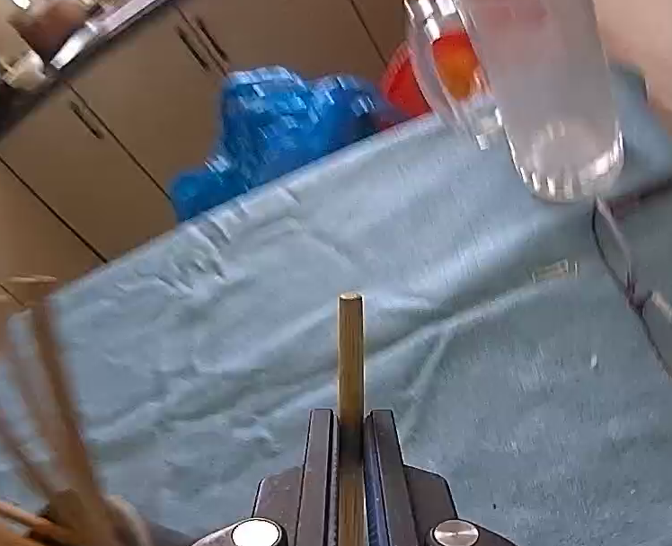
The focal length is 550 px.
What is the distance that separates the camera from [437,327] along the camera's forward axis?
0.329 meters

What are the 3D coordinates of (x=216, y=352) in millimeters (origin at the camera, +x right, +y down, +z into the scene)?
(-90, 60, 405)

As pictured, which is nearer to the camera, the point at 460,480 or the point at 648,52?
the point at 460,480

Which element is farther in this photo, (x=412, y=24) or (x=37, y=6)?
(x=37, y=6)

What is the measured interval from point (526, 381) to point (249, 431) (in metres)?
0.177

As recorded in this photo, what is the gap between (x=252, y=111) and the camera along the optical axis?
2.706 ft

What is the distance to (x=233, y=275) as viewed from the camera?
0.452 m

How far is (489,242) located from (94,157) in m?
1.394

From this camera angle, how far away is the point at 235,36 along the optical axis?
1.250 meters

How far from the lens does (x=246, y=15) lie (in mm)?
1214

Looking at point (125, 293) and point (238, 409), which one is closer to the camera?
point (238, 409)

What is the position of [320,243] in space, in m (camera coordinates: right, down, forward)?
(-0.012, -0.023, 0.427)

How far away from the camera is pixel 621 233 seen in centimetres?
30.2

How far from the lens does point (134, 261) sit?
543mm

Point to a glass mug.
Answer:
(549, 85)

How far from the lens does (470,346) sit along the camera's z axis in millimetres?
310

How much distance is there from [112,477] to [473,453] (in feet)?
0.881

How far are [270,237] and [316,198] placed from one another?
51 mm

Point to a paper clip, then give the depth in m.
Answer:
(549,274), 0.314 m
